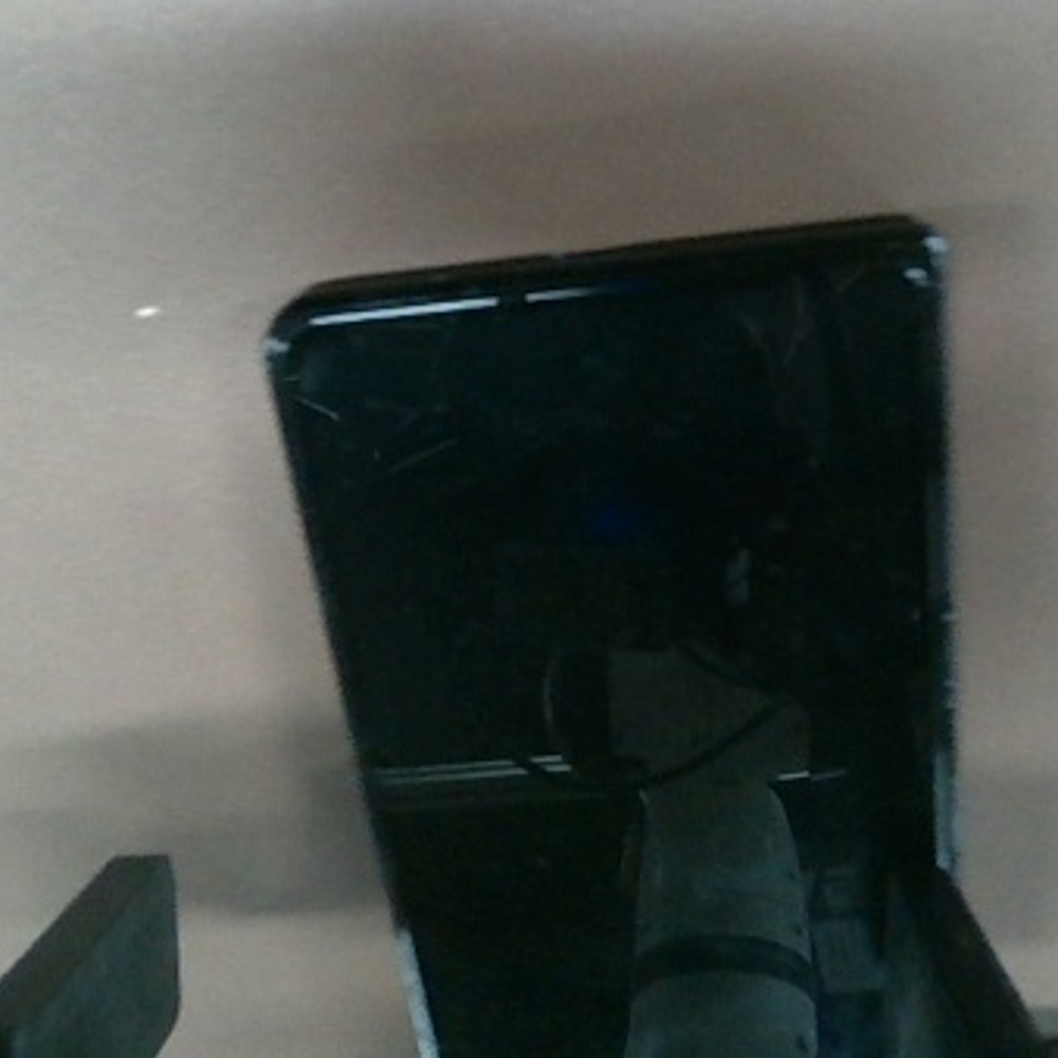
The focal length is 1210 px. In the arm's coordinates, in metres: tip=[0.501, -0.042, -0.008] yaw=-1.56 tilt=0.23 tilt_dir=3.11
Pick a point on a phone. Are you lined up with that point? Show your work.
Phone: at (628, 685)
Going straight down, the gripper lands at: (543, 893)
Offset right in the picture ≈ 0.011 m
Offset up in the picture ≈ 0.040 m
Picture right, in the arm's axes = (cos(yaw), sin(yaw)) = (cos(-1.56), sin(-1.56)) = (0.011, -1.000)
Picture up, in the arm's axes = (-sin(yaw), cos(yaw)) = (1.000, 0.011)
Move = offset right × picture right + offset up × picture up = 0.011 × (0.011, -1.000) + 0.040 × (1.000, 0.011) = (0.040, -0.011) m
Target = tip + move = (0.501, -0.042) + (0.040, -0.011) = (0.541, -0.053) m
Length of the move = √(0.040² + (-0.011)²) = 0.041 m
Lined up (within 0.02 m)? 0.041 ≥ 0.02, so no
